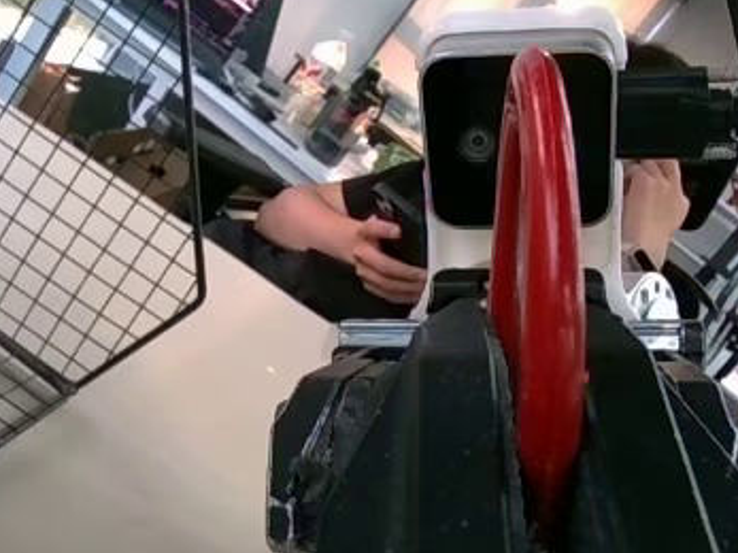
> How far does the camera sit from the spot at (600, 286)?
184 mm
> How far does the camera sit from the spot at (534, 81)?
73 mm
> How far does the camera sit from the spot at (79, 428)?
346 mm
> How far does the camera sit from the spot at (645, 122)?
172 mm
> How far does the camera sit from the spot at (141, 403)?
388 mm
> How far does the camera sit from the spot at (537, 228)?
70 mm
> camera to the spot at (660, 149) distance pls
175 mm
